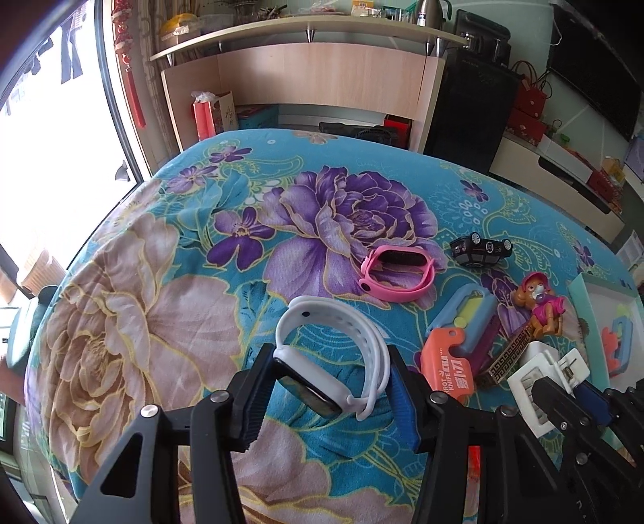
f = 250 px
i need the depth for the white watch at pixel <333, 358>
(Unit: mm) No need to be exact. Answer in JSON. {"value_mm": 164}
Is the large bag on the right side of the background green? No, the bag in the background on the right is red.
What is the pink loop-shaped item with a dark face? It looks like a pink wristband or watch with a dark screen.
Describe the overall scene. A table covered with a blue floral cloth holds wristbands, a small figurine and several colorful plastic items, with dark gripper parts in the foreground. Behind it are a curved wooden counter with things on top and a wall-mounted screen. Bright light comes in from the left.
